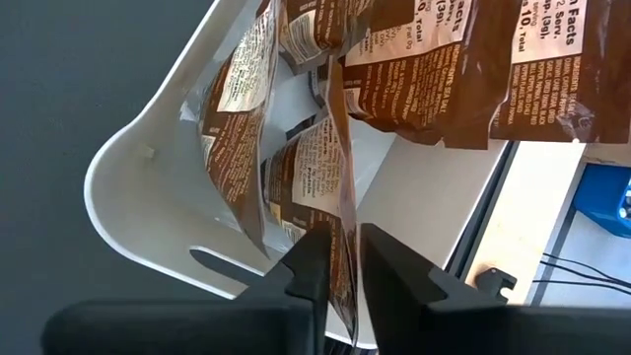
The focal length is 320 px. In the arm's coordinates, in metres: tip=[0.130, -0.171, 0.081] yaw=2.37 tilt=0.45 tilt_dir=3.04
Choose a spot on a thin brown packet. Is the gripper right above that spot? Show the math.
Thin brown packet: at (322, 24)
Spot straight below the gripper: (280, 196)
Error right in the image ~ 0.000 m
Error up in the image ~ 0.076 m
Image right, in the arm's axes = (cos(yaw), sin(yaw)) = (cos(2.37), sin(2.37)) = (-0.717, 0.697)
Image up, in the arm's axes = (-sin(yaw), cos(yaw)) = (-0.697, -0.717)
Move = error right * image right + error up * image up = 0.000 * (-0.717, 0.697) + 0.076 * (-0.697, -0.717) = (-0.053, -0.054) m
Goal = tip + move = (0.130, -0.171) + (-0.053, -0.054) = (0.077, -0.225) m
Length of the move = sqrt((-0.053)**2 + (-0.054)**2) = 0.076 m
Lined up (within 0.02 m)? 0.076 >= 0.02, so no
